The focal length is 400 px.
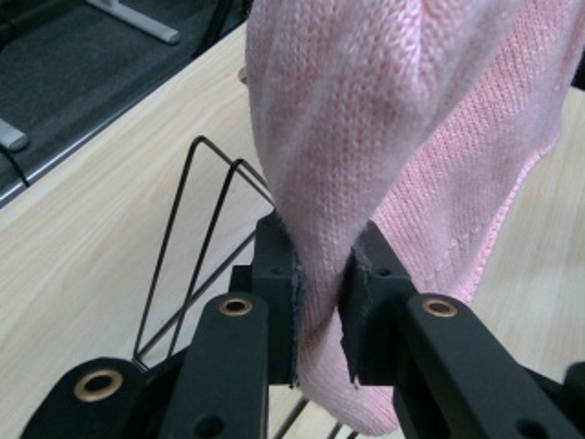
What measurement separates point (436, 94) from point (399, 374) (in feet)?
0.18

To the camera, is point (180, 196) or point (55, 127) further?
point (55, 127)

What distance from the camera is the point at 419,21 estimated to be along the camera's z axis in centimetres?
6.9

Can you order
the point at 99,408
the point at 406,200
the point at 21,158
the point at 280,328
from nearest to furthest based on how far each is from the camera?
the point at 99,408
the point at 280,328
the point at 406,200
the point at 21,158

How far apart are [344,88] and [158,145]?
0.41m

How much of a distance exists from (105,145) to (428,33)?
44.0cm

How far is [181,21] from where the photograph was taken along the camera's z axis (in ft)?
5.74

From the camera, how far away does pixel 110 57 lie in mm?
1573

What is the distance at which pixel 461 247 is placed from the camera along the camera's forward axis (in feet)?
0.59

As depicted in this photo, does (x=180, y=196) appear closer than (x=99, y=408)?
No

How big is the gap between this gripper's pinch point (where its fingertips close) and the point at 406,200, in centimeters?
5.2

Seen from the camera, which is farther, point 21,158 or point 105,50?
point 105,50

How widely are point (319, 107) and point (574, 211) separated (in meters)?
0.48

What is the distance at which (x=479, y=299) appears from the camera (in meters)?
0.38

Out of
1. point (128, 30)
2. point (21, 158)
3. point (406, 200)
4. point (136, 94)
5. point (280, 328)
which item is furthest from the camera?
point (128, 30)

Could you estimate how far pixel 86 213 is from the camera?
0.39 meters

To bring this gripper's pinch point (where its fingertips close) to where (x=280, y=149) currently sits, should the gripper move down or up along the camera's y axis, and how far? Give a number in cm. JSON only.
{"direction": "up", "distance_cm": 2.3}

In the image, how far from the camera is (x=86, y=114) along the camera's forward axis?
54.95 inches

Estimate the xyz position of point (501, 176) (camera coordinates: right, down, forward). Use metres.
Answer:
(0.087, -0.018, 0.168)

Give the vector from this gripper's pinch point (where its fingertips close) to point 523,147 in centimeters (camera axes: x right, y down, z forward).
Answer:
(8.9, -3.7, 5.2)

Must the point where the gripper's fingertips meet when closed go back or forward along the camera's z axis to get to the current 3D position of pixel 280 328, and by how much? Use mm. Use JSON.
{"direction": "back", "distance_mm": 31}

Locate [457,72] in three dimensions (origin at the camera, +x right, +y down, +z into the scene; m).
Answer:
(0.032, -0.028, 0.077)

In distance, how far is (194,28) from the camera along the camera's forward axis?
1.73m

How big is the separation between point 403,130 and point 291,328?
46mm

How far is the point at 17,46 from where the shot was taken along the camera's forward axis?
5.104 feet

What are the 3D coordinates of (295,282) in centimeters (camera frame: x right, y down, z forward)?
(0.1, 1.4, 8.7)

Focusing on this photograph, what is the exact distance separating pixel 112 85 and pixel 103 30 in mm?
370
